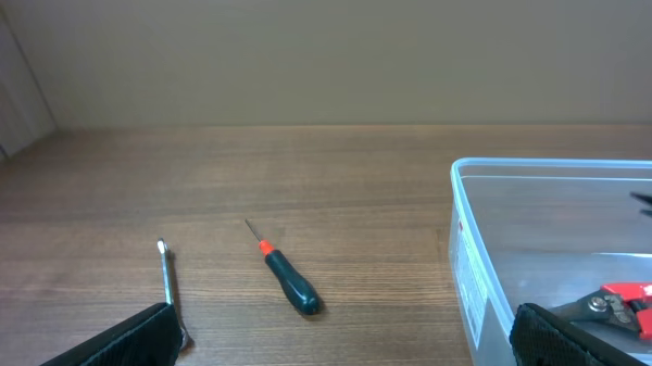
Straight-line range from the fingertips to the container at [554, 237]: 311mm.
Straight-line range from the fingertips to the screwdriver at [302, 297]: 205mm.
